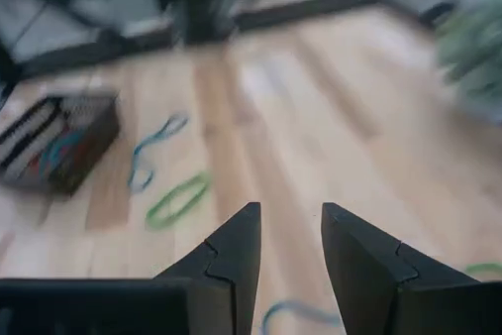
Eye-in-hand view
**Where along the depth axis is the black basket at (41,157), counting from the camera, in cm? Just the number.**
39.7

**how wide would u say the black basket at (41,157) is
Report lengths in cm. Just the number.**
14.8

